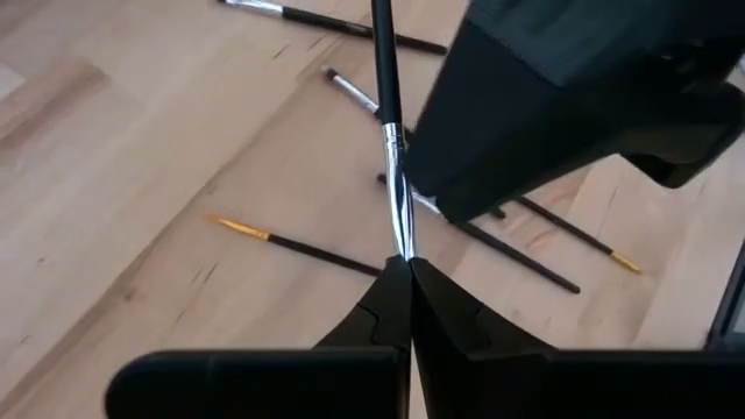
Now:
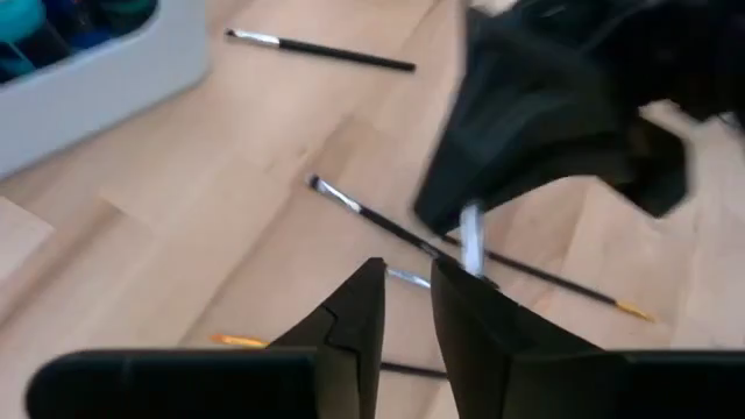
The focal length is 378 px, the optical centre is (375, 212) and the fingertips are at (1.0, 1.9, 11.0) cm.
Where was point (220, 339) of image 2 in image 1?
[214, 220]
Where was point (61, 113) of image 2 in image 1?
out of view
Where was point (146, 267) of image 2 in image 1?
[132, 140]
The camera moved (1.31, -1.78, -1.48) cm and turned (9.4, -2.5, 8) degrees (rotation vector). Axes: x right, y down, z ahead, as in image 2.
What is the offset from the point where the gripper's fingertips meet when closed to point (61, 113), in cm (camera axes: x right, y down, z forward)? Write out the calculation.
Same point in image 1: out of view, so can't triangulate
Depth by eye: about 19.9 cm
Right of the camera: about -16.8 cm
Down from the camera: about -5.3 cm
Offset = (right, down, depth) - fingertips = (-16.8, -5.3, 19.9) - (1.0, 1.9, 11.0) = (-17.8, -7.2, 8.9) cm
Between the fingers? no
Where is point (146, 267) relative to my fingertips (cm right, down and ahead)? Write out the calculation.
Same point in image 1: (132, 140)
Lens distortion: small
With the camera's turn undone = (132, 140) rotated by (-9.4, 2.5, -8) degrees = (154, 236)
Parallax in y = 236 - 267 = -31 px
Pixels from centre = 236 - 212 = 24 px
Depth = (focal length * move down - pixels from centre * move ahead) / parallax = (378 * (-1.78) - 24 * (-1.48)) / (-31) = (-672.84 - (-35.52)) / (-31) = -637.32 / (-31) = 20.6 cm
Right of the camera = (x - centre x) * depth / focal length = (146 - 375) * 20.6 / 378 = -12.5 cm
Down from the camera = (y - centre y) * depth / focal length = (267 - 212) * 20.6 / 378 = 3.0 cm
Offset = (right, down, depth) - fingertips = (-12.5, 3.0, 20.6) - (1.0, 1.9, 11.0) = (-13.5, 1.1, 9.6) cm
Between the fingers? no
